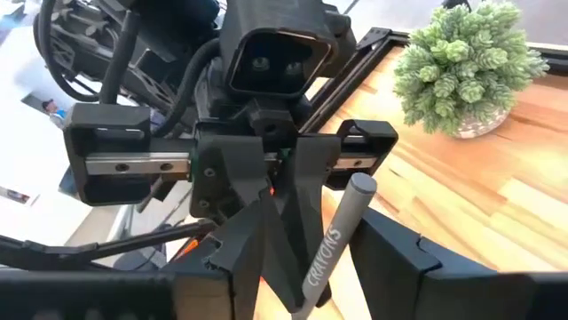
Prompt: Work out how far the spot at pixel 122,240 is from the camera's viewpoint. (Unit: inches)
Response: About 21.7 inches.

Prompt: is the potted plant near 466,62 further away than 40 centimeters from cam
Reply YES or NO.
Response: NO.

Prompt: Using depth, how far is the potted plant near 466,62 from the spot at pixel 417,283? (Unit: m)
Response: About 0.300 meters.

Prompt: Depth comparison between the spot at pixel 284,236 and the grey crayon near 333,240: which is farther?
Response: The spot at pixel 284,236.

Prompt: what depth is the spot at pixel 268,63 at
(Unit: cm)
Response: About 13.9 centimeters.

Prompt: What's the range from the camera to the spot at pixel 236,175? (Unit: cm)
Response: About 13.3 centimeters.

